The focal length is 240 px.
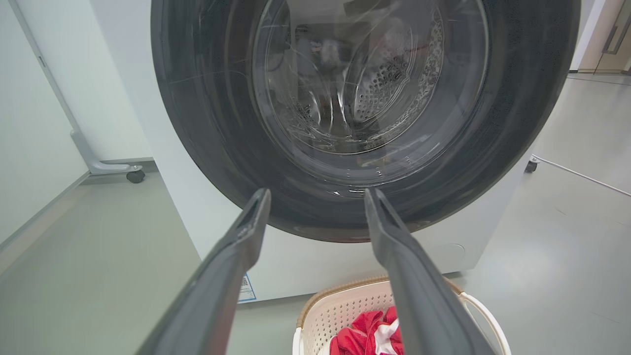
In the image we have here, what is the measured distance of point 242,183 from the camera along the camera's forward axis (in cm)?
33.9

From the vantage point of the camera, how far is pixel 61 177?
2.748ft

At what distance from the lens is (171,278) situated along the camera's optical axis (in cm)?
60.5

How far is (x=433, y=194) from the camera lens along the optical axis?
1.257ft

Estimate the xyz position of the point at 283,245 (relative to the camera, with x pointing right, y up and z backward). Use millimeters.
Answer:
(-57, -103, -436)

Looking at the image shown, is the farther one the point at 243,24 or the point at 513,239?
the point at 513,239

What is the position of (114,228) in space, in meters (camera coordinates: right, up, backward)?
(-0.641, -0.127, -0.749)

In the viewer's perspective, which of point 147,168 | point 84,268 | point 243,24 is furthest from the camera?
point 147,168

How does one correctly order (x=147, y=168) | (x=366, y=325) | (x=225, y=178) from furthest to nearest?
(x=147, y=168) > (x=366, y=325) > (x=225, y=178)

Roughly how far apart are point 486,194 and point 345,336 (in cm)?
36.2

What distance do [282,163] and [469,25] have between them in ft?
0.96

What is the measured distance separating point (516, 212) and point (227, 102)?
98.8 centimetres

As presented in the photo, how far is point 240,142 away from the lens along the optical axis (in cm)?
31.2

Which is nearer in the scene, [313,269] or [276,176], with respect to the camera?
[276,176]

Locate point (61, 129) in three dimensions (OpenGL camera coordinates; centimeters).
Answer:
(-92.6, 21.5, -83.1)

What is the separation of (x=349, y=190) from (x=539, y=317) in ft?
1.84

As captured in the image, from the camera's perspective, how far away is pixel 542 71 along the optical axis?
28.7 cm

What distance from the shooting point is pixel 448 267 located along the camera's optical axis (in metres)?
0.55

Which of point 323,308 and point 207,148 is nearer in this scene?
point 207,148

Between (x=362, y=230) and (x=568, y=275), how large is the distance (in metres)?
0.67

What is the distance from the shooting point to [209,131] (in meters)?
0.29

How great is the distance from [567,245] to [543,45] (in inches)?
29.30

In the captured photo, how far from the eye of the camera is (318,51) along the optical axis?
0.30 metres
